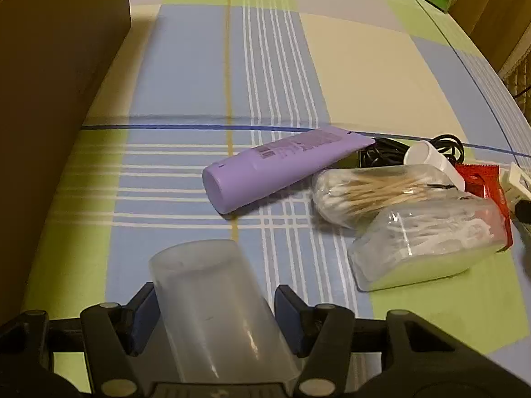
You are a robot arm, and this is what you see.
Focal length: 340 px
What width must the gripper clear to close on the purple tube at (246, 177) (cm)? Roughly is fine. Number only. 3
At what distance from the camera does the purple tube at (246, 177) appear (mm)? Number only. 180
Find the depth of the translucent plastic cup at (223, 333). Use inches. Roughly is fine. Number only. 5
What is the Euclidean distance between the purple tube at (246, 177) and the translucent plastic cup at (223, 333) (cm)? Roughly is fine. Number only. 9
